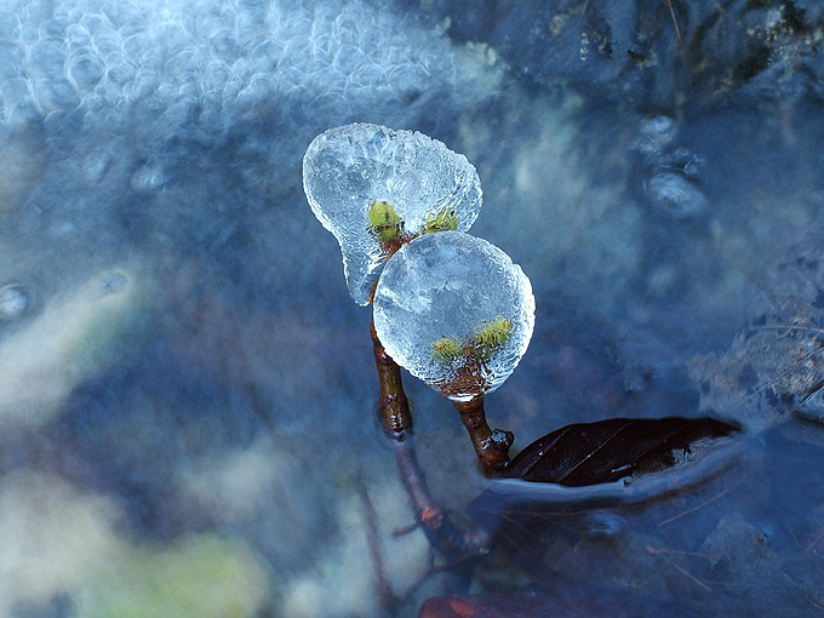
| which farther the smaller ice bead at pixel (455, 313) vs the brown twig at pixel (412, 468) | brown twig |
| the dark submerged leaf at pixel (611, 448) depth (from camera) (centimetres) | 18.0 |
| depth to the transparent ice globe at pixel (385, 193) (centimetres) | 15.8 |
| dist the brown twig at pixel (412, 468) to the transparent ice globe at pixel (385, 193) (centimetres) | 4.9 |
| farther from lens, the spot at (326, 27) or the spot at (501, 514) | spot at (326, 27) |
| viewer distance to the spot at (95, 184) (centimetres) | 20.6 |
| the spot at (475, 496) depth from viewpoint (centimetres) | 18.4 |
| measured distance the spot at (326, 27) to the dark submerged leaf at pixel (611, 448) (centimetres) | 9.0 |
